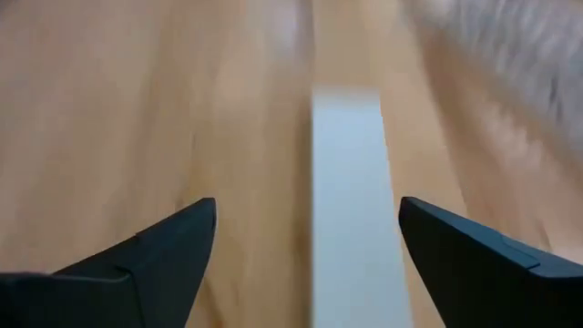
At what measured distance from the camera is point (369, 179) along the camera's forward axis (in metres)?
0.183

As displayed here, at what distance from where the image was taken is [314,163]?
0.186 m

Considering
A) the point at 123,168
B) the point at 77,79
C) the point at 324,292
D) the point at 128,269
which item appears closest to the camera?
the point at 128,269

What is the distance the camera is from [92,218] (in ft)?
0.530

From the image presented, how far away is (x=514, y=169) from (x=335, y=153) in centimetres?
11.8

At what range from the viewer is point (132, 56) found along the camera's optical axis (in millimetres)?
219

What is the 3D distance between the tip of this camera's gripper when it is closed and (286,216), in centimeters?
6.3

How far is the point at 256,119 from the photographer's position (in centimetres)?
19.9

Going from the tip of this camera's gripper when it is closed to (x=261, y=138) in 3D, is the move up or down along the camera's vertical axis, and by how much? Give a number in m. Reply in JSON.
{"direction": "up", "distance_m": 0.034}

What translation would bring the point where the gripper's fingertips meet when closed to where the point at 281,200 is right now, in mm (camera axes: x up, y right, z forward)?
(-3, -16, 64)

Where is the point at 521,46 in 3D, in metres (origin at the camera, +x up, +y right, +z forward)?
(0.100, 0.197, 0.251)

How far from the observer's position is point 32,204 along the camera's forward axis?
0.163m

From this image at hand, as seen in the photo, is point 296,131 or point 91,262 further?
point 296,131

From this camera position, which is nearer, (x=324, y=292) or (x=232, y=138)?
(x=324, y=292)

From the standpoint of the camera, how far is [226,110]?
201mm

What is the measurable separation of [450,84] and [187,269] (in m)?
0.226

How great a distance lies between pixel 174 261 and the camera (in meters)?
0.074

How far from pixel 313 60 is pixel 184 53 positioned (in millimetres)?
98

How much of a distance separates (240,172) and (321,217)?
55 millimetres

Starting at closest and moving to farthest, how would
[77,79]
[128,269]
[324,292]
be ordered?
1. [128,269]
2. [324,292]
3. [77,79]

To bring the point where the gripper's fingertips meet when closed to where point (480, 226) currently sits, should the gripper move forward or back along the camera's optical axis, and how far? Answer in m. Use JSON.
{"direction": "back", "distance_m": 0.029}

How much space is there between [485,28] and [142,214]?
0.309 meters

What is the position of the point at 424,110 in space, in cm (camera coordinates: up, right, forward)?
(3.8, 9.6, 21.1)

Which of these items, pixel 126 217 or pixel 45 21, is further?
pixel 45 21

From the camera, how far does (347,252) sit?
0.530ft

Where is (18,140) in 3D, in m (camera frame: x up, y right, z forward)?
(0.014, -0.168, 0.181)

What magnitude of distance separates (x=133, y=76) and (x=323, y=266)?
7.20 inches
